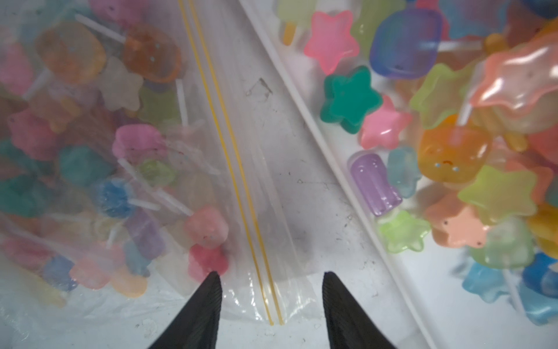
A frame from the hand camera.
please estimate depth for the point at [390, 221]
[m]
0.094 m

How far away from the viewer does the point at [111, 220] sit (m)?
0.115 m

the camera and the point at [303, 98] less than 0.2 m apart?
yes

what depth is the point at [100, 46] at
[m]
0.087 m

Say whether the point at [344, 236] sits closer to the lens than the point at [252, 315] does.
yes

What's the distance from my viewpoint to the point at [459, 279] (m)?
0.101 m

